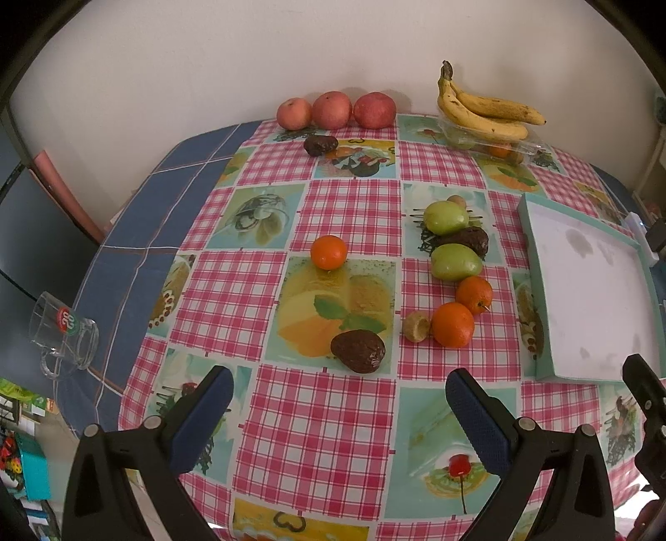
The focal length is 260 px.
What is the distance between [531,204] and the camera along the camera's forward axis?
0.25 m

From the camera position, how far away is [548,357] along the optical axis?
0.534ft

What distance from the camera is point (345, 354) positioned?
0.20 meters

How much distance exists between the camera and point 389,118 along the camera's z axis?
372 millimetres

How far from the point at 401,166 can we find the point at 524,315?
254 mm

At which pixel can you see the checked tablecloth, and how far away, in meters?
(325,416), 0.193 meters

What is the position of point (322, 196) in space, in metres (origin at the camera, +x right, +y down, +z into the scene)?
(-0.019, -0.125, 0.315)

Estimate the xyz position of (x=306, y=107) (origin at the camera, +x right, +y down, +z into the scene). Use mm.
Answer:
(-59, -348, 388)

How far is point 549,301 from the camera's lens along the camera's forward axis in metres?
0.21

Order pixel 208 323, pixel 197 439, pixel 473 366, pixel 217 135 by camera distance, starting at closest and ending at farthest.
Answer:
pixel 197 439
pixel 473 366
pixel 208 323
pixel 217 135

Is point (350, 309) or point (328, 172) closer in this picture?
point (350, 309)

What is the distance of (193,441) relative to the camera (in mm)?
65

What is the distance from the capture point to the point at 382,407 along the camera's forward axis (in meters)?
0.19

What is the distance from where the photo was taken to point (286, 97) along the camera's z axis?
1.415 ft

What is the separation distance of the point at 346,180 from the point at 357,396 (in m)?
0.27

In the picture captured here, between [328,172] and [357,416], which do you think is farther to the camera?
[328,172]

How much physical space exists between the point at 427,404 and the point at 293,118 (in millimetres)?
495

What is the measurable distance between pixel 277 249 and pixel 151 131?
2.188 feet
